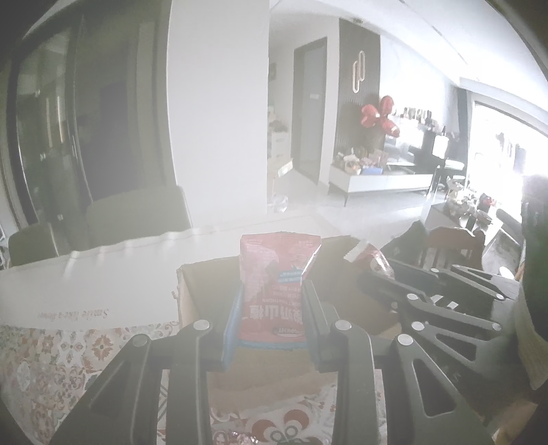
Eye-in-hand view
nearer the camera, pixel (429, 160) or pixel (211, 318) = pixel (211, 318)
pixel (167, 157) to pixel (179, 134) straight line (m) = 0.158
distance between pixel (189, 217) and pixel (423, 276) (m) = 0.596
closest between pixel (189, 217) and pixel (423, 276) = pixel (423, 276)
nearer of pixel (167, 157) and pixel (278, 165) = pixel (167, 157)
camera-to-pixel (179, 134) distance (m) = 1.025
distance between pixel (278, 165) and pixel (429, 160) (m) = 2.698
